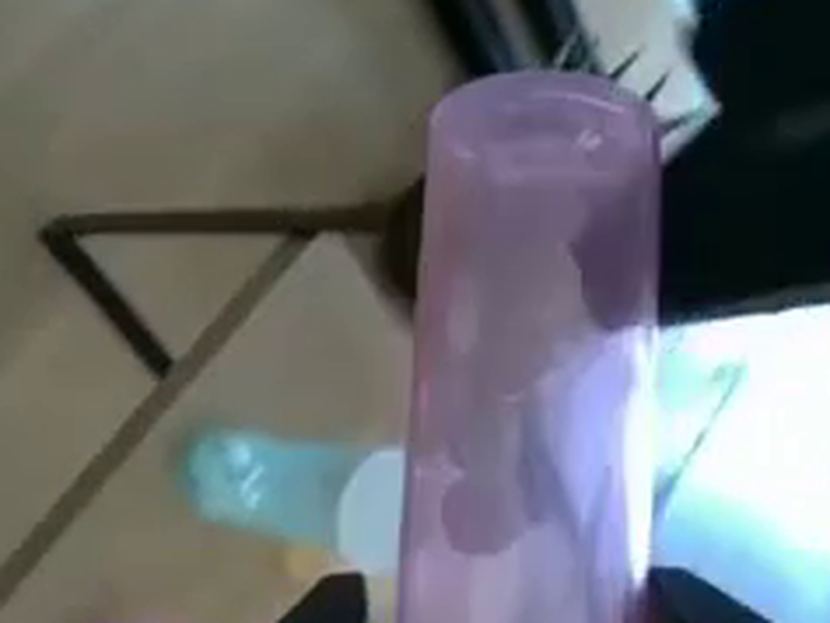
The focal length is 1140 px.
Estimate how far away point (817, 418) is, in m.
2.81
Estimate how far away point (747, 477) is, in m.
2.59
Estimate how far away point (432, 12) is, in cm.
53.2
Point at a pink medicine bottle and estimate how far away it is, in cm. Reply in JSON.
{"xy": [530, 393], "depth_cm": 11.6}
